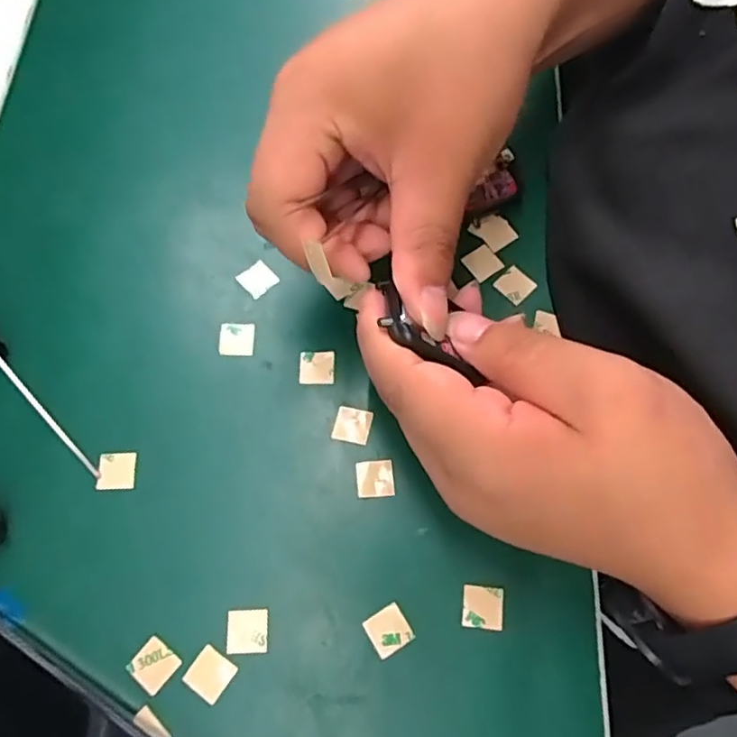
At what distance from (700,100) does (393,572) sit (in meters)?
0.216

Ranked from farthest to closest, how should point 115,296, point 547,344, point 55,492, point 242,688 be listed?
1. point 115,296
2. point 55,492
3. point 242,688
4. point 547,344

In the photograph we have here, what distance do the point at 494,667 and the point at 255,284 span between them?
0.194m

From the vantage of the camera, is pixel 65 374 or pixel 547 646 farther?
pixel 65 374

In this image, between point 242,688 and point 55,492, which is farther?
point 55,492

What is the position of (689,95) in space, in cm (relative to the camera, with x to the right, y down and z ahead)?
(12.4, -10.5, 23.8)

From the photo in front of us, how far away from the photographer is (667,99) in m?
0.248

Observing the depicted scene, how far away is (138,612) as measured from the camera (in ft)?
0.776

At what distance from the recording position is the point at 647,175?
24.8 centimetres

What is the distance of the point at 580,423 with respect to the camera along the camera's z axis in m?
0.185

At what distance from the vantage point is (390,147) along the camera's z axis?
212 millimetres

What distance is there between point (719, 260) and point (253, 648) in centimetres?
22.4

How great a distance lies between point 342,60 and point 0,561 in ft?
0.747

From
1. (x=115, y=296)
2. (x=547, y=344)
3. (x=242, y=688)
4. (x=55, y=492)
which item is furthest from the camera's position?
(x=115, y=296)

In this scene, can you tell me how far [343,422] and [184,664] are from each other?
0.112 m

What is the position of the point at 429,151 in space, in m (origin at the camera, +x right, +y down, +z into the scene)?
(0.021, -0.075, 0.213)

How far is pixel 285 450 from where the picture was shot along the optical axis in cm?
26.0

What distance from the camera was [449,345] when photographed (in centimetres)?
22.9

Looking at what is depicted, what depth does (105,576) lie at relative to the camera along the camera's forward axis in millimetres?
242

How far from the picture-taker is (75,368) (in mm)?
272

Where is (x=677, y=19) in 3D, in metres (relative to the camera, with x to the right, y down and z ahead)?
(0.121, -0.136, 0.242)

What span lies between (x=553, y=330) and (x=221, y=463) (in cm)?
16.0
